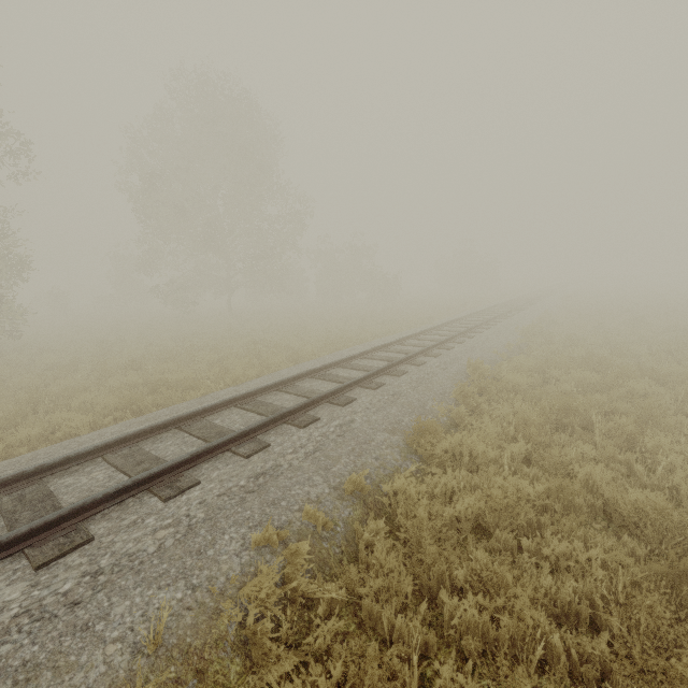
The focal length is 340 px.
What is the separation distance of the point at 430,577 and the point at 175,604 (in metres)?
2.45

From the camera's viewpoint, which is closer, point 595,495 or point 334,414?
point 595,495

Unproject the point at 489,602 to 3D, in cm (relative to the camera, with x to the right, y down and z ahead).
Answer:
(140, 248, 330)

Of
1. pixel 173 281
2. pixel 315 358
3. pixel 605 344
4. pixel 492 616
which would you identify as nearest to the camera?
pixel 492 616

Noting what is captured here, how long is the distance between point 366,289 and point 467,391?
98.8ft

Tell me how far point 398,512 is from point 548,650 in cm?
177

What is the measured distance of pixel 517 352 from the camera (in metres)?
12.8

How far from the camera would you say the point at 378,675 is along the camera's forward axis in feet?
8.96

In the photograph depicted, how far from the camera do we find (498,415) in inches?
291

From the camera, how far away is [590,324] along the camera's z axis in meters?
17.2

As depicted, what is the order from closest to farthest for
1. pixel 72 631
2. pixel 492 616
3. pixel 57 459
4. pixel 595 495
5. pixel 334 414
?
pixel 72 631 < pixel 492 616 < pixel 595 495 < pixel 57 459 < pixel 334 414

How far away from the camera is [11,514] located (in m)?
4.05

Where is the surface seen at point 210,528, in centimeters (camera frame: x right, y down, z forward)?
(-155, 214, 399)

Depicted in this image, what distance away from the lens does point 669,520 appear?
3879 millimetres

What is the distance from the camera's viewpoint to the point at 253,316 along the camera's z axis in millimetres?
26375

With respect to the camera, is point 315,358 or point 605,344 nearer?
point 315,358

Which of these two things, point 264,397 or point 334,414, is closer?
point 334,414

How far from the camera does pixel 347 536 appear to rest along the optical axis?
4.20 m

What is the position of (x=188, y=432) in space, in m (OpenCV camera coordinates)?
(-2.75, 1.57, 6.10)

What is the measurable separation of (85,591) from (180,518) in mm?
998

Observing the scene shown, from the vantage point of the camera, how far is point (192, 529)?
397cm
